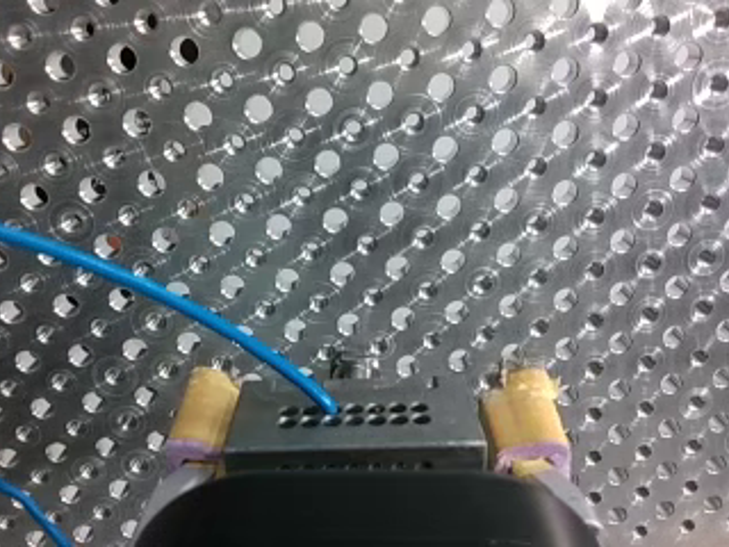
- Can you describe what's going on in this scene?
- A gripper with yellowish, padded fingertips is at the bottom of the view, on either side of a grey block with rows of small holes. A blue wire reaches the block from the left, and another bit of blue shows in the lower left corner. Behind it all is a shiny metal surface full of round holes.
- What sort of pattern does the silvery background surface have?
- It is covered in a regular pattern of round holes, with faint circular marks around some of them.
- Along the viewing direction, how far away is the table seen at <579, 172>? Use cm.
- 23.6 centimeters
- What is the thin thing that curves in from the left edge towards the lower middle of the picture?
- A blue wire
